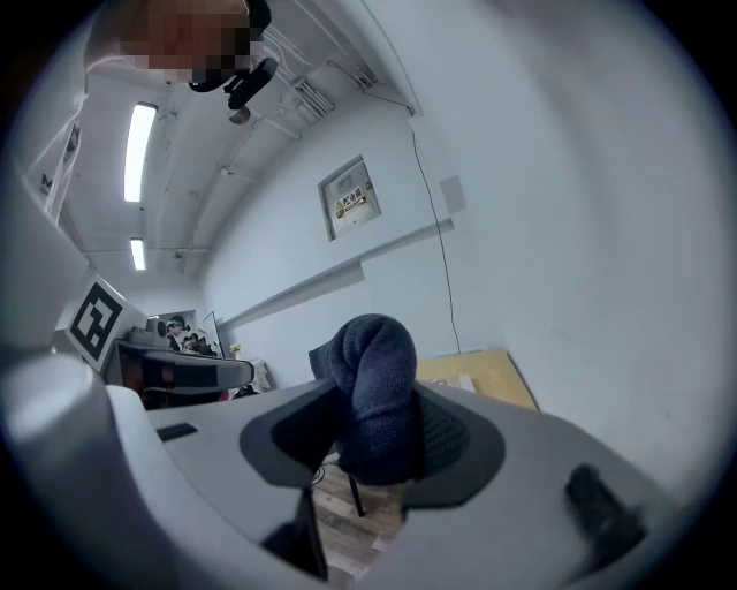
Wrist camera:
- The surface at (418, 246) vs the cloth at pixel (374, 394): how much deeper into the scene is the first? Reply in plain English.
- Close to 38.8 in.
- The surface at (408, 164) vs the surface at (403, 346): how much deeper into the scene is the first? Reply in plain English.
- Close to 35.1 in.
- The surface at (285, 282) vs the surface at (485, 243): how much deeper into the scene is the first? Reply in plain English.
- Close to 37.1 in.
